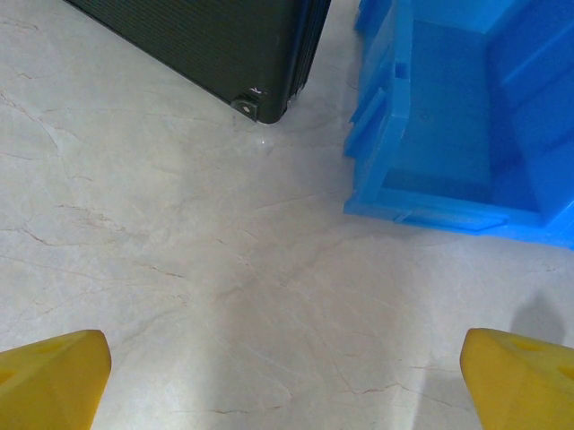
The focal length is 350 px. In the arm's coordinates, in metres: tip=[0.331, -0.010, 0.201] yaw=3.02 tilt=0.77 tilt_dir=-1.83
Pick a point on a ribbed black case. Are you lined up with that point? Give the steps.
Ribbed black case: at (247, 49)
Going straight down, the gripper lands at: (251, 334)
Gap right in the picture: about -0.010 m
Gap up in the picture: about 0.168 m
Picture right, in the arm's axes = (cos(yaw), sin(yaw)) = (cos(3.02), sin(3.02)) = (-0.993, 0.121)
Picture up, in the arm's axes = (-sin(yaw), cos(yaw)) = (-0.121, -0.993)
Move = gap right * picture right + gap up * picture up = -0.010 * (-0.993, 0.121) + 0.168 * (-0.121, -0.993) = (-0.010, -0.168) m
Goal = tip + move = (0.331, -0.010) + (-0.010, -0.168) = (0.321, -0.178) m
Distance to move = sqrt((-0.010)^2 + (-0.168)^2) = 0.168 m
Lined up (within 0.02 m)? 0.168 >= 0.02, so no
